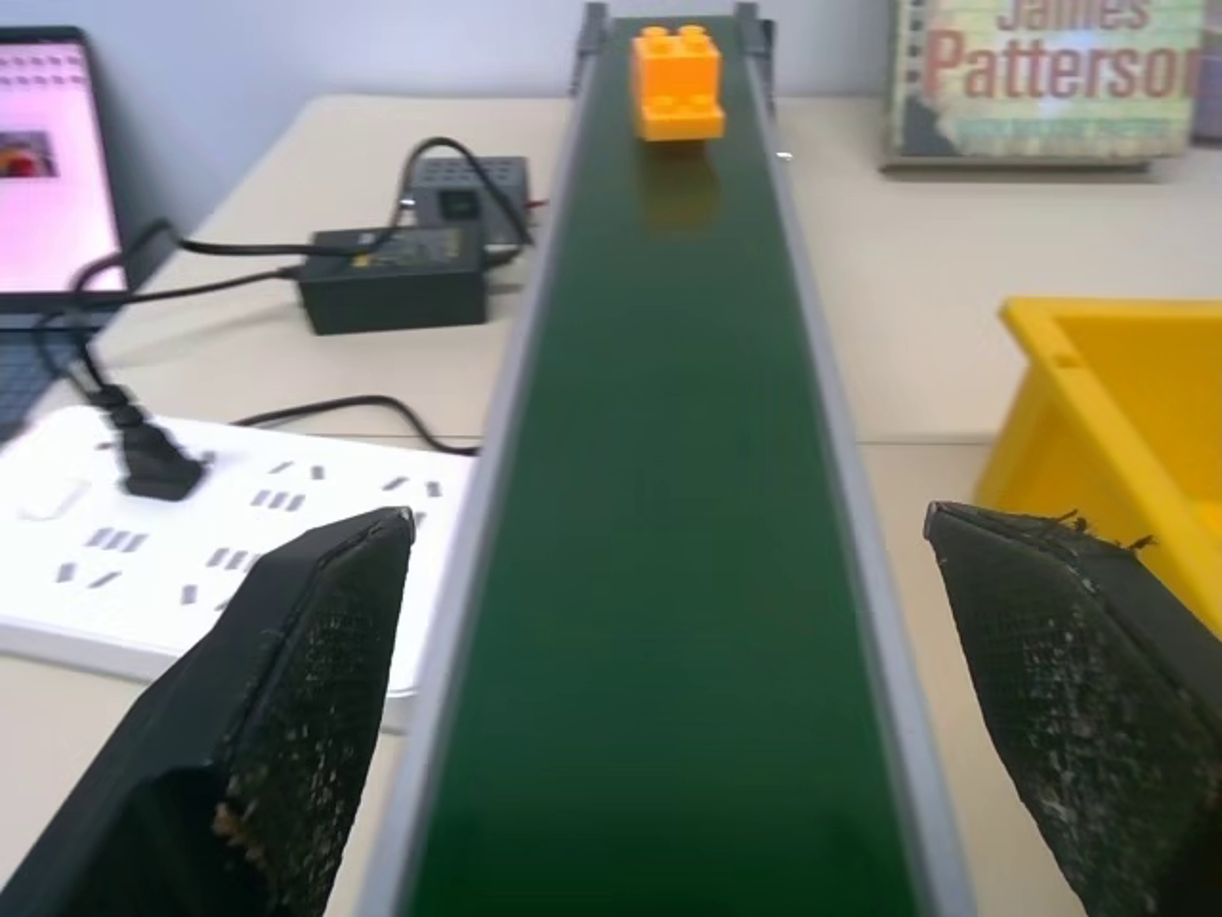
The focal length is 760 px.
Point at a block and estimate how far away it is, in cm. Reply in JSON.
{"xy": [676, 65], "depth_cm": 31.1}
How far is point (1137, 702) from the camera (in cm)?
6.3
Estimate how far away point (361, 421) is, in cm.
32.3
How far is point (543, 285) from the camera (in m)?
0.253
